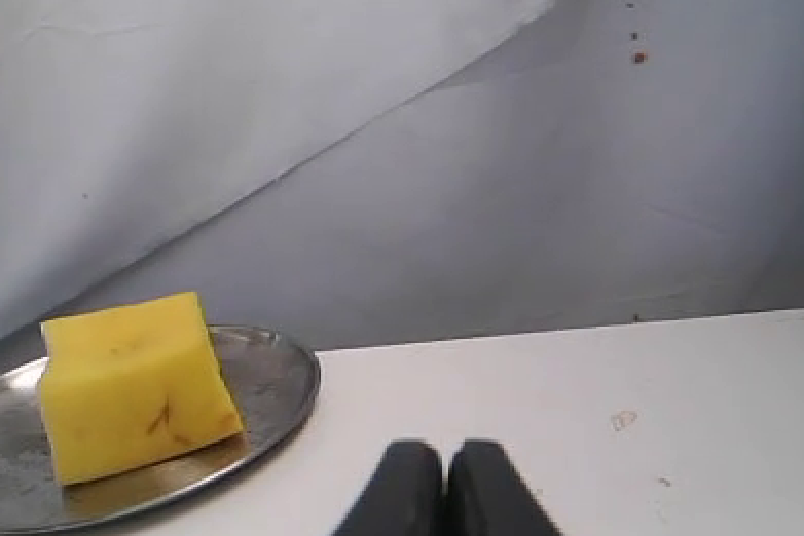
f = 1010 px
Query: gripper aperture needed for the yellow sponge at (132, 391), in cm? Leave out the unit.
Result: 10.1
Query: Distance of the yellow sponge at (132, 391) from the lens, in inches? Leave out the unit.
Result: 23.3
